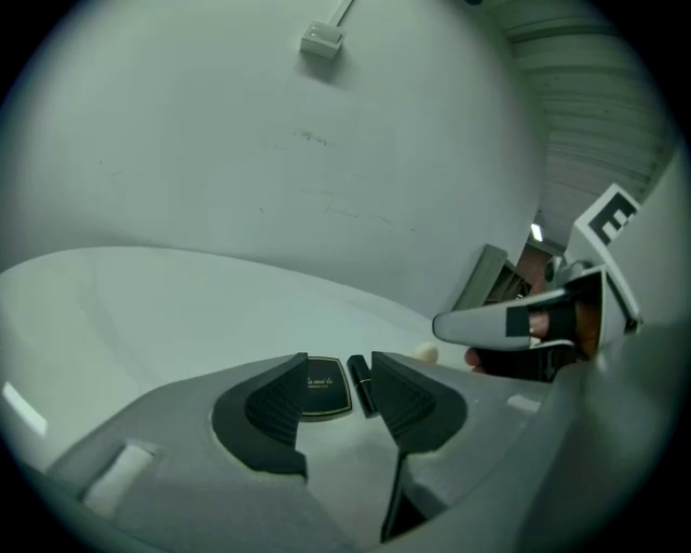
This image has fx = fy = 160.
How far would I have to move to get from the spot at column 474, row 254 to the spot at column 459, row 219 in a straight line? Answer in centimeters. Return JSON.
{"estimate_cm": 28.8}
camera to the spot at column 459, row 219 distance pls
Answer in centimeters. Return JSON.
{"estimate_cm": 58.3}
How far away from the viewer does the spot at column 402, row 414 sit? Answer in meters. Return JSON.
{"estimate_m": 0.064}
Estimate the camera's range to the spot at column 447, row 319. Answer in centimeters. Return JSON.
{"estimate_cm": 11.9}
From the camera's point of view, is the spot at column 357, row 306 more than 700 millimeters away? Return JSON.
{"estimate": false}
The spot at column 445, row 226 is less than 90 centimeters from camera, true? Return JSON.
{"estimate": true}
